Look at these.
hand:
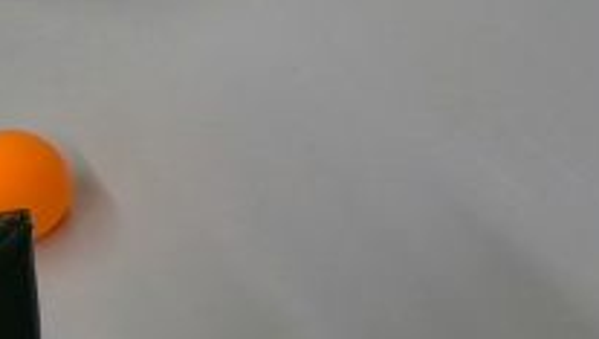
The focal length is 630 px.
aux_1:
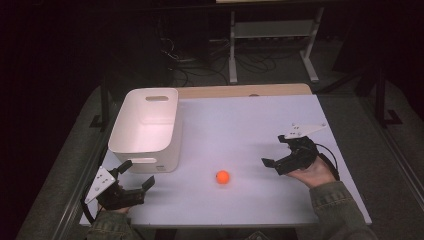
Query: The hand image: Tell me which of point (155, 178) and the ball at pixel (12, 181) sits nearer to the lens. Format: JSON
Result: {"estimate": "ball at pixel (12, 181)"}
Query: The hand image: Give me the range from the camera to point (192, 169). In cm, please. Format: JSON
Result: {"estimate_cm": 24.5}
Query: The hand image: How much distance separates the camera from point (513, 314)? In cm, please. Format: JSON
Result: {"estimate_cm": 20.5}
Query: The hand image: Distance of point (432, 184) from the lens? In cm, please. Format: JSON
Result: {"estimate_cm": 23.8}
